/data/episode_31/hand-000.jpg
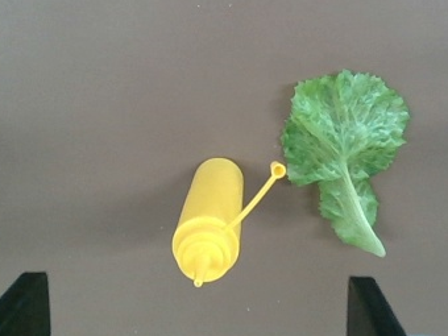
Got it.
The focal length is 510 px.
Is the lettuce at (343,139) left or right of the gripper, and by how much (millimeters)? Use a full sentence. Taken left-right from the claw, the lettuce at (343,139) is located 110 mm right.
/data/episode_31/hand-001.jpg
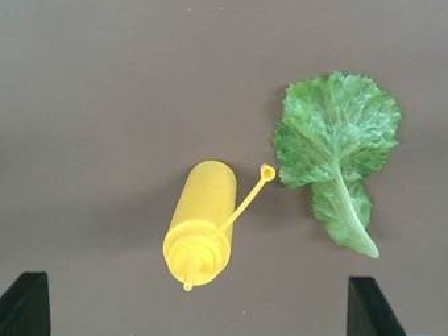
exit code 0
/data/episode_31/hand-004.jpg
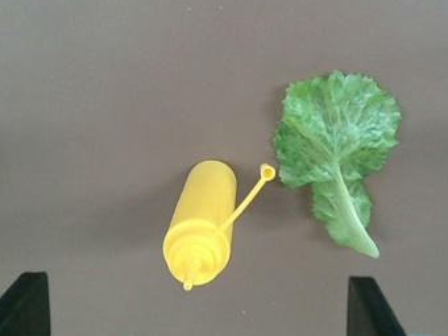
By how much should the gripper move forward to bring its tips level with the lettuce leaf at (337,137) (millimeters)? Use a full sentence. Ignoring sideways offset, the lettuce leaf at (337,137) is ahead of the fingertips along the gripper's pointing direction by 296 mm.
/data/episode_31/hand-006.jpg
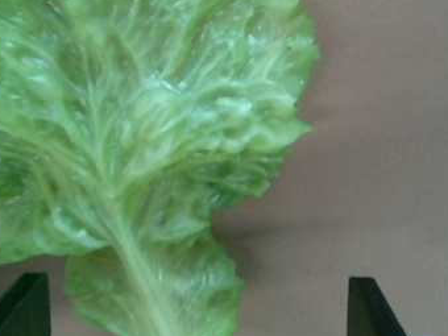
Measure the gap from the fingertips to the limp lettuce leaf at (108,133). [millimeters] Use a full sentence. The limp lettuce leaf at (108,133) is located 62 mm from the end effector's fingertips.
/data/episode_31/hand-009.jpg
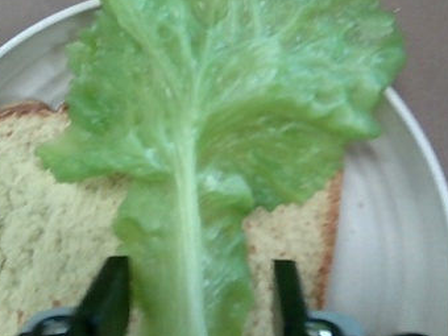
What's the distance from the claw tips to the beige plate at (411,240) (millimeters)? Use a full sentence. Right now, the beige plate at (411,240) is 76 mm from the gripper tips.
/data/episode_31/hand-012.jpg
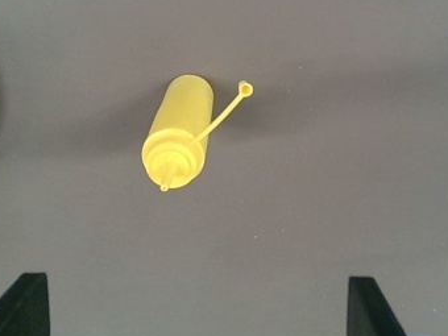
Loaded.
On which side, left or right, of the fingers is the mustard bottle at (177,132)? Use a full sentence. To center on the mustard bottle at (177,132), the arm must translate left.
